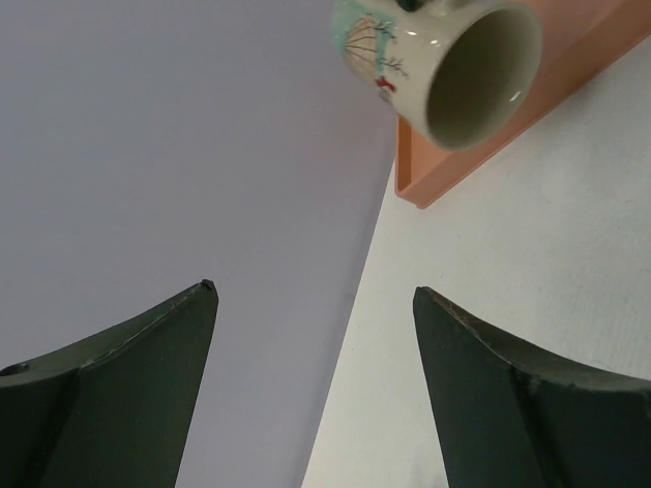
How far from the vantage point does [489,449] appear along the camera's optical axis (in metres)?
0.080

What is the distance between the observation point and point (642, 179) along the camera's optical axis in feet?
0.902

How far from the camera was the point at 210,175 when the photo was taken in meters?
0.577

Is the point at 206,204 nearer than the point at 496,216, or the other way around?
the point at 496,216

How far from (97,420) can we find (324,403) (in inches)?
25.31

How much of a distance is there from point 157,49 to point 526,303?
53.7cm

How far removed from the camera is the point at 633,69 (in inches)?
11.94

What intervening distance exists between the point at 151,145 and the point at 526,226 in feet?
1.536

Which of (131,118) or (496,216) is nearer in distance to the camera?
(496,216)

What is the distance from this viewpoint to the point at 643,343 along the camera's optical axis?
0.248 m

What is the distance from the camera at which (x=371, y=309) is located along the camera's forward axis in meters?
0.591

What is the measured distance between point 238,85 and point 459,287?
16.11 inches

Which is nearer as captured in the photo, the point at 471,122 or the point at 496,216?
the point at 471,122

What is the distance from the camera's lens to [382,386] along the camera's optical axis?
20.09 inches

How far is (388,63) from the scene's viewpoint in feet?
0.856

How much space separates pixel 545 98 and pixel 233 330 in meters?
0.492

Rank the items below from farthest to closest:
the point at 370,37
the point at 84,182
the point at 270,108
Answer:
the point at 270,108 > the point at 84,182 > the point at 370,37

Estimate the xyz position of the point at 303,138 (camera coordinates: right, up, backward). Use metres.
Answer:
(-0.033, 0.161, -0.619)

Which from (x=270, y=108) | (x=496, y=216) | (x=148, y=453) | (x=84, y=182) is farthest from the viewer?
(x=270, y=108)

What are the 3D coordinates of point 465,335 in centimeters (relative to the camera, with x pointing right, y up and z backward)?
(3.3, -2.1, -9.5)

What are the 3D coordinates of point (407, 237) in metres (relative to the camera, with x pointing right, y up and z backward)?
(0.110, 0.009, -0.550)

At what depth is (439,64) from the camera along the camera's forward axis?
22.8cm

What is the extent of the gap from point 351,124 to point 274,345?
36.8 centimetres
